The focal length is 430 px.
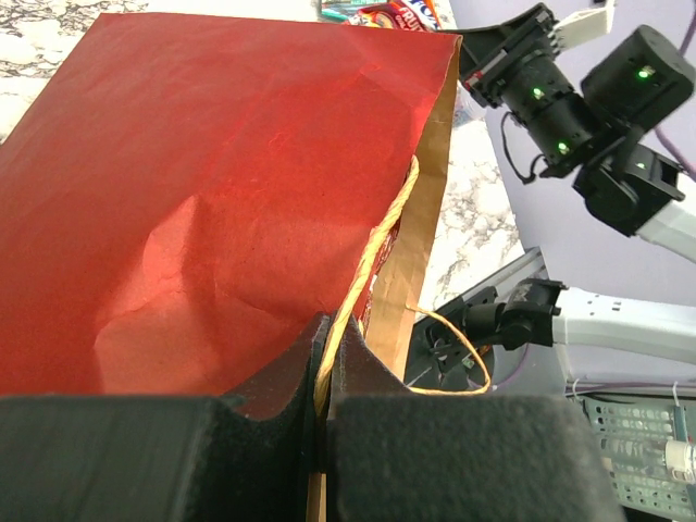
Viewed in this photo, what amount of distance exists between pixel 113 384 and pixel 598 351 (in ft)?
2.93

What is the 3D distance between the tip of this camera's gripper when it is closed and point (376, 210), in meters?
0.04

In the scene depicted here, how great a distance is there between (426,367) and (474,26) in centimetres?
64.7

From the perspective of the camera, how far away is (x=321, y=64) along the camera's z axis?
214mm

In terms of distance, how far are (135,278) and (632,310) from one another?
1.725 feet

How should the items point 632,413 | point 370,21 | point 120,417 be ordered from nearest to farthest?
point 120,417 → point 370,21 → point 632,413

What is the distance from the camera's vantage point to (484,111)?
0.71 m

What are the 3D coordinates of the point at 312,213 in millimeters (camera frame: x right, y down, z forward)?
(-15, -20, 160)

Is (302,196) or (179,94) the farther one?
(179,94)

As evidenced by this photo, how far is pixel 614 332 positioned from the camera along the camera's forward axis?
1.613ft

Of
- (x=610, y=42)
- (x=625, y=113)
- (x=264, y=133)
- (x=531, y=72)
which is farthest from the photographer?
(x=610, y=42)

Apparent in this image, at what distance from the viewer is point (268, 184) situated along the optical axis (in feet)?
0.56

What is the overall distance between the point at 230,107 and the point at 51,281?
109 millimetres

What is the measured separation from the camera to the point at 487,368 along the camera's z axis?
683 mm

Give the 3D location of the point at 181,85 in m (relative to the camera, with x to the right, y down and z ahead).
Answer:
(-0.092, -0.097, 0.227)

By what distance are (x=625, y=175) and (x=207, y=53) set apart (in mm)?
361

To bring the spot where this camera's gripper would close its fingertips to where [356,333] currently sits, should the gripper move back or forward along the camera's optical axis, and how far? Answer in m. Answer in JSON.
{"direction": "back", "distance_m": 0.032}

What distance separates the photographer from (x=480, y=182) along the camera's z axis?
76.3cm

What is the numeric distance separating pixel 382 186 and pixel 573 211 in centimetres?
74.8

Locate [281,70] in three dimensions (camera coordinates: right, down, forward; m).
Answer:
(-0.036, -0.101, 0.218)

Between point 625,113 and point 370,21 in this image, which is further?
point 370,21

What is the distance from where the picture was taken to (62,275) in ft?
0.55

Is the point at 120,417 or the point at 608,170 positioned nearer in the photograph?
the point at 120,417

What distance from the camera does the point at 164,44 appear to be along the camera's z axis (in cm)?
26.8

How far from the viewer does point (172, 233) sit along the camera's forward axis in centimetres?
16.4

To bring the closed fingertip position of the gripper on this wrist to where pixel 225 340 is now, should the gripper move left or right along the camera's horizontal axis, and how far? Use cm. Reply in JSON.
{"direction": "left", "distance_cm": 3.6}

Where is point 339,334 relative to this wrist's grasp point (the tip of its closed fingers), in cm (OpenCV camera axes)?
(0.4, 0.0, -3.3)
